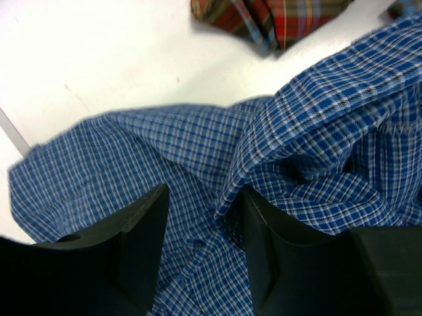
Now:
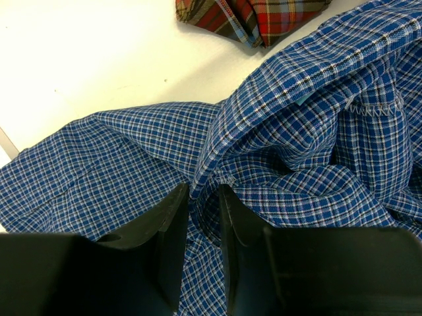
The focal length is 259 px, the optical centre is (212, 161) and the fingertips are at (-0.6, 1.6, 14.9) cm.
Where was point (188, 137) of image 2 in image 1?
[202, 142]
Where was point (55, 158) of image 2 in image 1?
[68, 155]
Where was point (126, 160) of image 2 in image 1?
[138, 161]
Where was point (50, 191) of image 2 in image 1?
[63, 188]
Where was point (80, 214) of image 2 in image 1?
[93, 211]
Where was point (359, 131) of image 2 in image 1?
[377, 145]
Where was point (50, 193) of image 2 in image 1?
[63, 190]
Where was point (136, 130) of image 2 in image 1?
[150, 132]
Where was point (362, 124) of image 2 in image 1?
[380, 140]
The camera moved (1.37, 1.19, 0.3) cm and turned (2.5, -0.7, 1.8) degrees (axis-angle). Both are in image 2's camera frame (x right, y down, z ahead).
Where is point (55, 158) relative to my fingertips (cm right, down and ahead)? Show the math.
Match in image 1: (68, 155)
Lens distortion: small
With the camera's turn undone = (68, 155) rotated by (-2.5, 0.7, -1.8) degrees = (72, 171)
Shift in x = 72 − 55 = 17 px
Pixels from centre = 72 − 212 = -140 px
Depth = (focal length × move right − pixels from centre × move ahead) / shift = (259 × 1.37 − (-140) × 0.3) / 17 = (354.83 − (-42)) / 17 = 396.83 / 17 = 23.3 cm
Right of the camera ≈ -14.3 cm
Down from the camera ≈ -0.3 cm
Offset = (right, down, depth) − fingertips = (-14.3, -0.3, 23.3) − (-0.6, 1.6, 14.9) = (-13.7, -1.9, 8.4) cm
Between the fingers? no
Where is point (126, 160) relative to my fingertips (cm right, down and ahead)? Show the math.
Match in image 1: (138, 161)
Lens distortion: small
With the camera's turn undone = (138, 161) rotated by (-2.5, 0.7, -1.8) degrees = (142, 175)
Shift in x = 142 − 126 = 16 px
Pixels from centre = 142 − 212 = -70 px
Depth = (focal length × move right − pixels from centre × move ahead) / shift = (259 × 1.37 − (-70) × 0.3) / 16 = (354.83 − (-21)) / 16 = 375.83 / 16 = 23.5 cm
Right of the camera = (x − centre x) × depth / focal length = (126 − 212) × 23.5 / 259 = -7.8 cm
Down from the camera = (y − centre y) × depth / focal length = (160 − 161) × 23.5 / 259 = -0.1 cm
Offset = (right, down, depth) − fingertips = (-7.8, -0.1, 23.5) − (-0.6, 1.6, 14.9) = (-7.2, -1.7, 8.6) cm
Between the fingers? no
